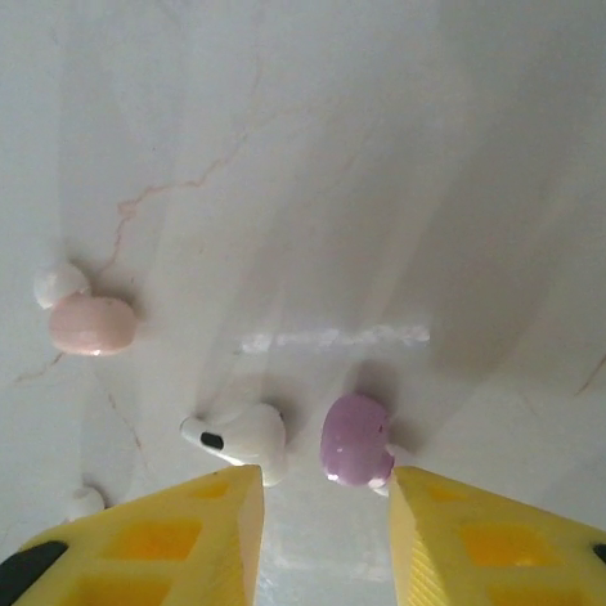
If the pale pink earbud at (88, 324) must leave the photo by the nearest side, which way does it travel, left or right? left
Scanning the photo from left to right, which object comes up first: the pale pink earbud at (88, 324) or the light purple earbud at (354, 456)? the pale pink earbud
